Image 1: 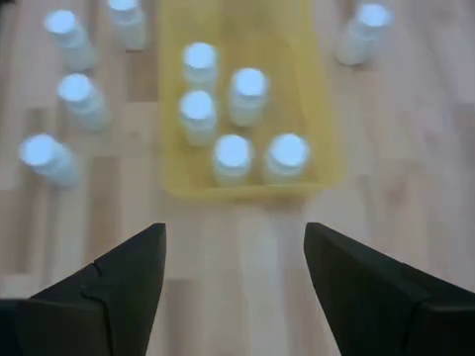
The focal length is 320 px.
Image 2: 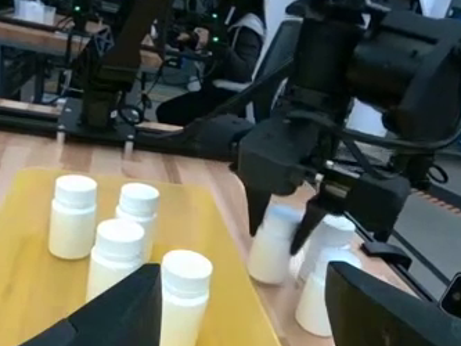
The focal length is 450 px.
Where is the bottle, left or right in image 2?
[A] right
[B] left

B

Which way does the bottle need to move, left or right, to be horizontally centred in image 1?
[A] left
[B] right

B

